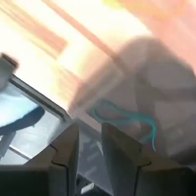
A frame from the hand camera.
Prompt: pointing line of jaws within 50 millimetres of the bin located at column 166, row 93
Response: No.

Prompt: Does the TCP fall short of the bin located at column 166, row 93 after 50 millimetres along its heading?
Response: Yes.

